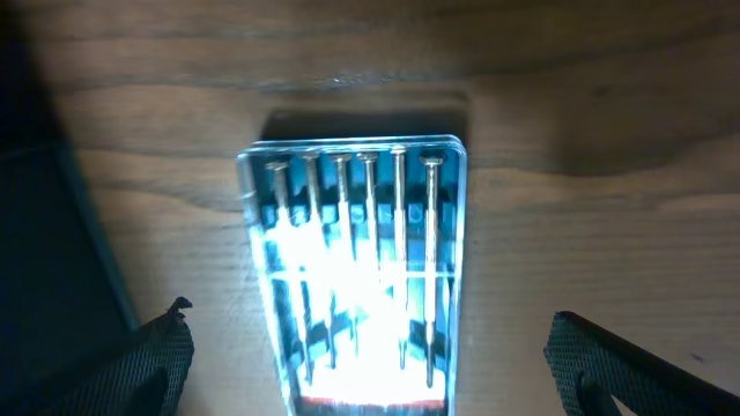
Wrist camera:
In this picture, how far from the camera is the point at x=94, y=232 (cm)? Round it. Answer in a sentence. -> It's 15 cm away.
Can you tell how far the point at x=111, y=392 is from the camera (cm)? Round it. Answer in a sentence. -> Its depth is about 7 cm.
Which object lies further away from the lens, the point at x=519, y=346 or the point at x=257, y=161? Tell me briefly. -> Farther: the point at x=519, y=346
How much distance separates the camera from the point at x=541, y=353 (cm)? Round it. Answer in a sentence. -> The point at x=541, y=353 sits about 16 cm away.
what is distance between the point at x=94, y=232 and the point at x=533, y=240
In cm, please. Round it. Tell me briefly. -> Just about 17 cm.
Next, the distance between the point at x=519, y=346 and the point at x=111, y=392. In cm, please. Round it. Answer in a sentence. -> My estimate is 14 cm.
